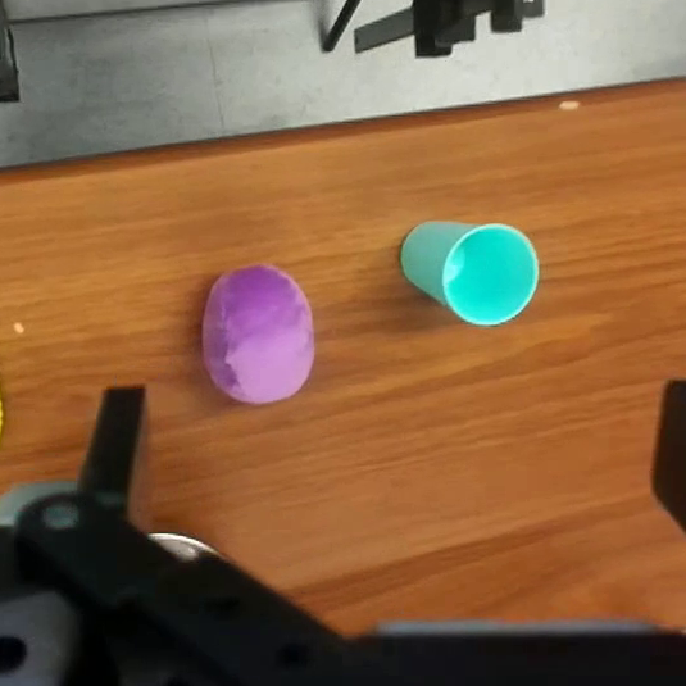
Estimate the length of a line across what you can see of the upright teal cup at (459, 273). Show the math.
Real span ~ 7.4 cm
Endpoints: (402, 272), (538, 276)
Apparent span = sqrt((538 - 402)**2 + (276 - 272)**2) = 136 px
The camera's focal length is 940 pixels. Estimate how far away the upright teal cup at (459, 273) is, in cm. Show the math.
Depth = focal length * real span / apparent span = 940 * 7.4 / 136 = 51.1 cm
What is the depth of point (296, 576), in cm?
54.9
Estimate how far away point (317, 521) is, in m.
0.546
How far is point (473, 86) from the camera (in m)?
1.275
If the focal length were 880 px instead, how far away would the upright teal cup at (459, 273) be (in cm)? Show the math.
Depth = focal length * real span / apparent span = 880 * 7.4 / 136 = 47.9 cm
